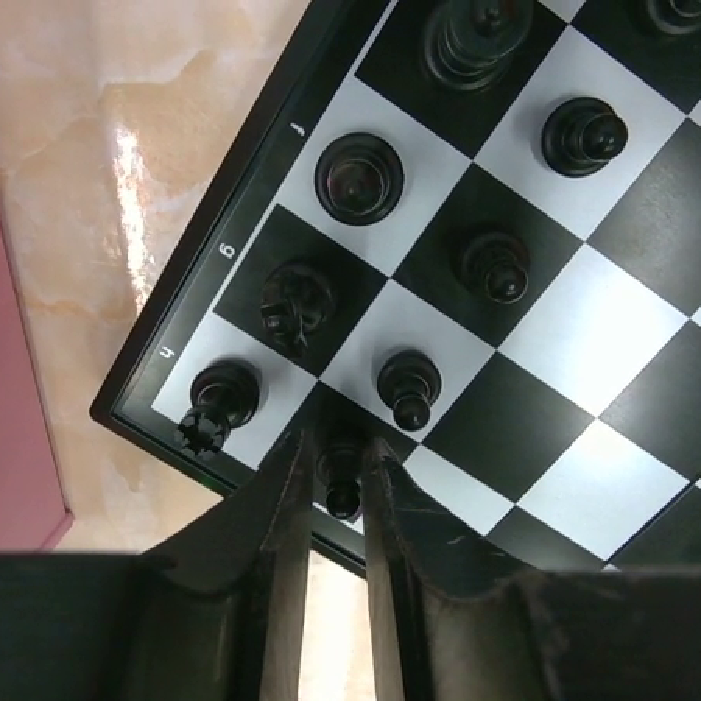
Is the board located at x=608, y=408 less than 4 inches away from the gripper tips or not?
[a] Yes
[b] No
[a] Yes

